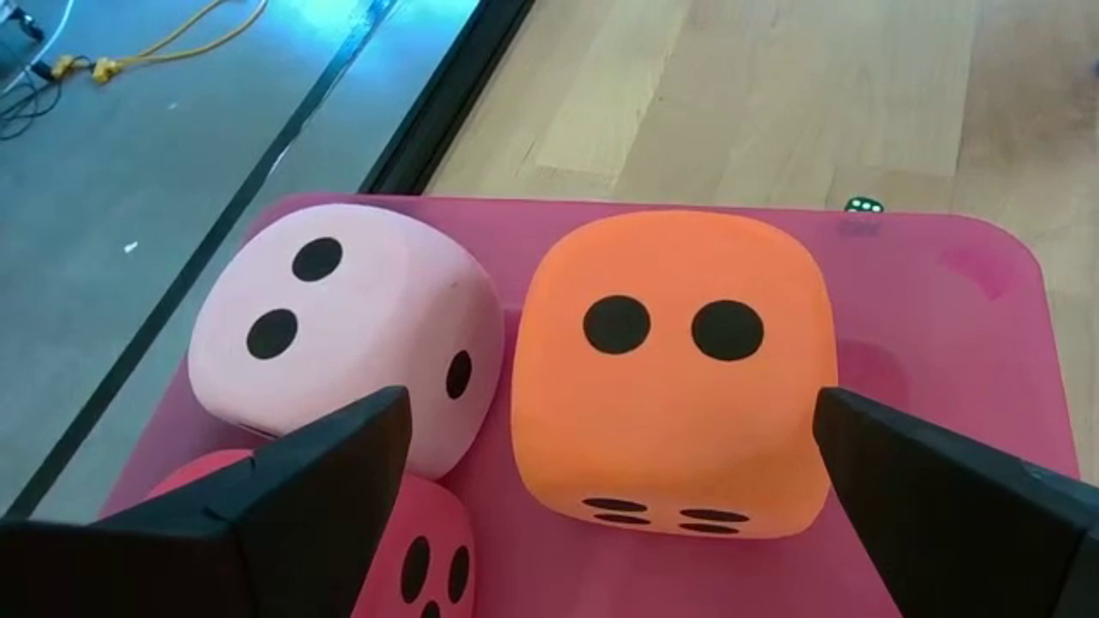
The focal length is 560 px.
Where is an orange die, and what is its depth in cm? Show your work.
Location: (673, 393)
Opposite edges: (514, 359), (833, 384)
Size in pixels = √((833 − 514)² + (384 − 359)²) = 320 px
True size ≈ 7.7 cm
Distance = focal length × true size / size in pixels = 560 × 7.7 / 320 = 13.5 cm
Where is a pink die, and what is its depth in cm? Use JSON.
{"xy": [335, 332], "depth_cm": 16.3}
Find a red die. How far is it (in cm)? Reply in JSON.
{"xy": [414, 548], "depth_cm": 15.0}
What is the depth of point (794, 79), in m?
0.296
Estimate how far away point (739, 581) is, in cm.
19.0
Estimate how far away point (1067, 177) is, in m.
0.239
